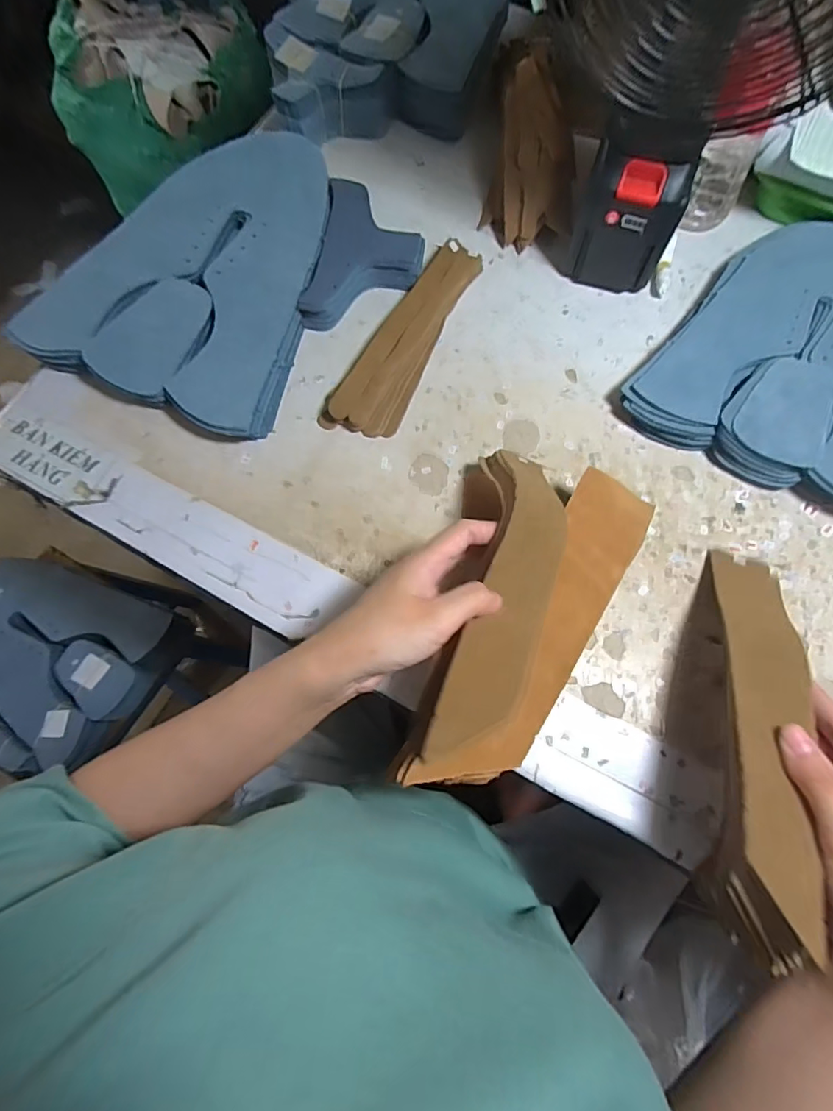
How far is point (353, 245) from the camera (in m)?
0.446
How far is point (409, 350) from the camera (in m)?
0.425
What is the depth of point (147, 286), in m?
0.444
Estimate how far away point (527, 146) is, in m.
0.446
